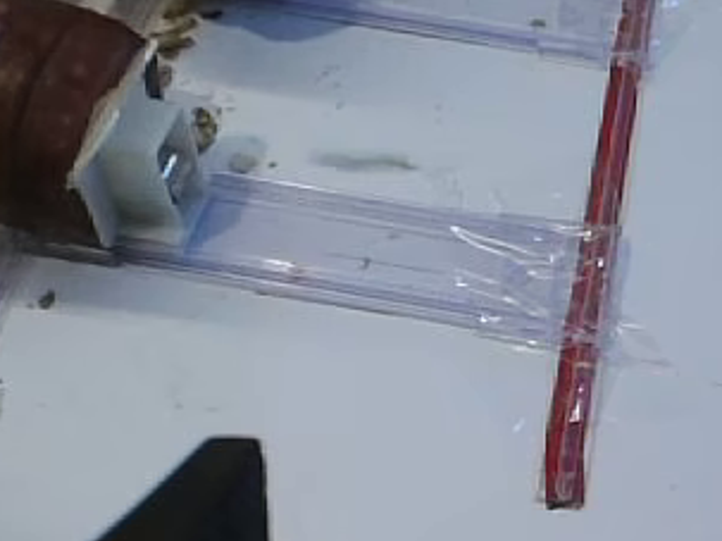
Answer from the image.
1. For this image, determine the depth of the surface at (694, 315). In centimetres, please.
approx. 32.4 centimeters
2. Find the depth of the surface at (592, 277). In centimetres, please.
approx. 33.3 centimeters
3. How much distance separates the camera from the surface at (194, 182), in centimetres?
approx. 34.0 centimeters
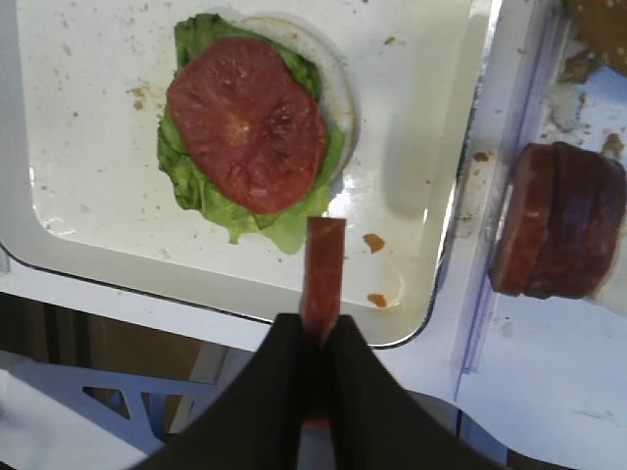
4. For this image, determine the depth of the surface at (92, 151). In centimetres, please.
approx. 27.4 centimeters
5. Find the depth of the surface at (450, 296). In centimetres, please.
approx. 25.5 centimeters
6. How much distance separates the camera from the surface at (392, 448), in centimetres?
approx. 6.6 centimeters
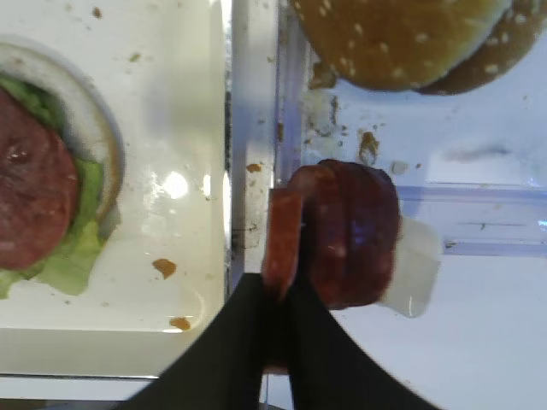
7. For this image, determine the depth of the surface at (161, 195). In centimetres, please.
approx. 19.9 centimeters
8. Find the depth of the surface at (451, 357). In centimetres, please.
approx. 23.8 centimeters
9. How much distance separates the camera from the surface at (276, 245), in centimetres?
approx. 9.9 centimeters
